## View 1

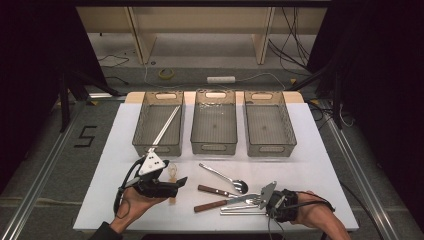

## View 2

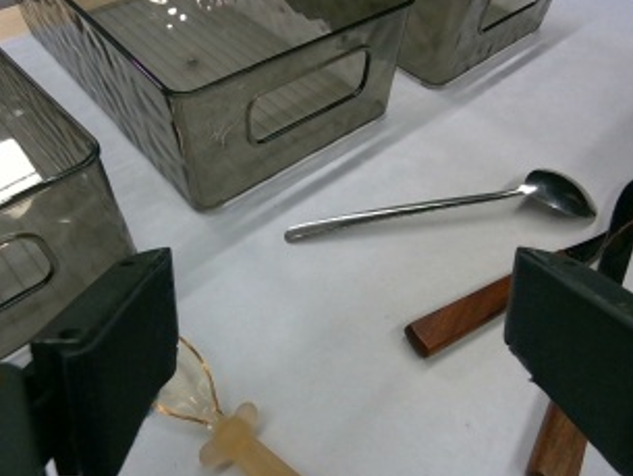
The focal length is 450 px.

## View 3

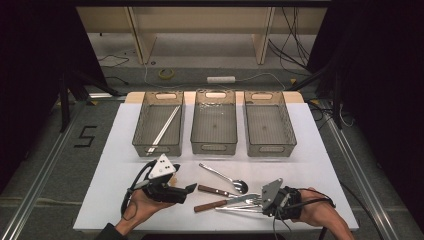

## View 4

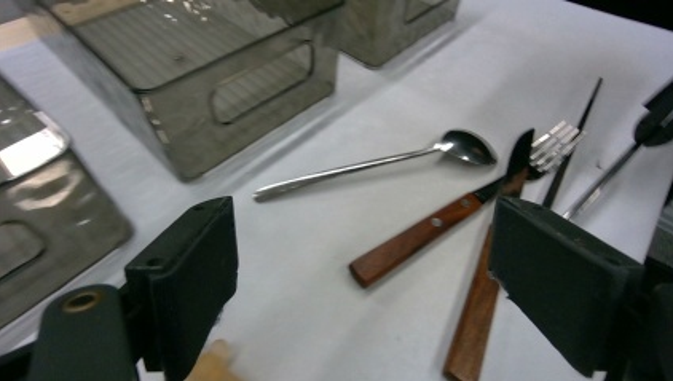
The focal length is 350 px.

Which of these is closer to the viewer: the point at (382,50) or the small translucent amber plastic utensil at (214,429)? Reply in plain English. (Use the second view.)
Closer: the small translucent amber plastic utensil at (214,429)
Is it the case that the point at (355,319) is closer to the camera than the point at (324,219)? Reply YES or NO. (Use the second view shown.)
YES
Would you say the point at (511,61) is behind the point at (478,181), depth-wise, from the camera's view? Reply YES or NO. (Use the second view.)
YES
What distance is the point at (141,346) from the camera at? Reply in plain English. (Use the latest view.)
6.4cm.
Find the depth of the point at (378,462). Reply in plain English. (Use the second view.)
Maybe 17.3cm.
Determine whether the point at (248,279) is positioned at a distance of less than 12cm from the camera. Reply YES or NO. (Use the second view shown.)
NO
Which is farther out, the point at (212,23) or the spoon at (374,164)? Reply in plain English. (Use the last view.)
The point at (212,23), it's more distant.
